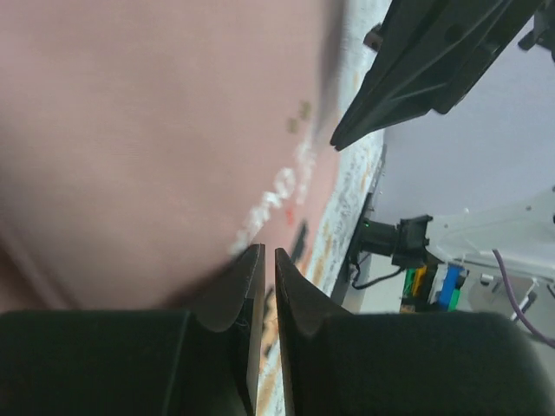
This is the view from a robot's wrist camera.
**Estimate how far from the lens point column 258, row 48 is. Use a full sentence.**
Point column 258, row 48 has a depth from the camera of 4.7 inches.

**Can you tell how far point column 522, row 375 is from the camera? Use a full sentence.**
The estimated depth of point column 522, row 375 from the camera is 1.2 inches.

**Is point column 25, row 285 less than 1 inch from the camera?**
no

